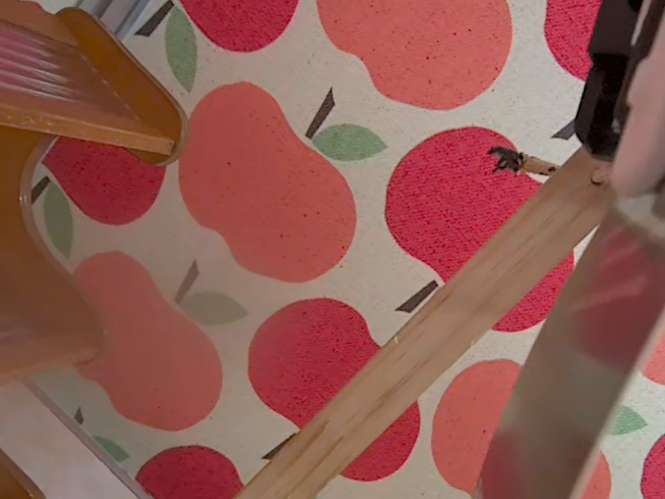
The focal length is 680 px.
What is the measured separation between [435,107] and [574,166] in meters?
0.356

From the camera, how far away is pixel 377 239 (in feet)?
2.105

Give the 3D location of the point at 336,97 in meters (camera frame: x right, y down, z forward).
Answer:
(0.009, -0.124, 0.645)

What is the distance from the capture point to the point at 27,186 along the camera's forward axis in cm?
50.2

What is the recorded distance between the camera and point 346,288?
0.652 meters

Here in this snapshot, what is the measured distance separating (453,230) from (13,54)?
365 mm

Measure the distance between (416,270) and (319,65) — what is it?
0.192 m

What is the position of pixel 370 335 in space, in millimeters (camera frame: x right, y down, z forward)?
(40, 80, 649)

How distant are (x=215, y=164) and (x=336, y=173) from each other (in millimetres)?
117

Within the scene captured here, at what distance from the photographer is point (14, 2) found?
43.8 centimetres

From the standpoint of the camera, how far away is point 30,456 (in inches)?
23.26

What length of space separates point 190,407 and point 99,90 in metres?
0.348

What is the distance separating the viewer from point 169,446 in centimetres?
71.3

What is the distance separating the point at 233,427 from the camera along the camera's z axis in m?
0.692

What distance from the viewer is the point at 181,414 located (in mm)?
706

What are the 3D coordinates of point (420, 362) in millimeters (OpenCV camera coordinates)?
(41, 49, 301)

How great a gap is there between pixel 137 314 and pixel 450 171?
33.9 cm

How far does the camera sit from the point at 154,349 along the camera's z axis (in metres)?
0.709
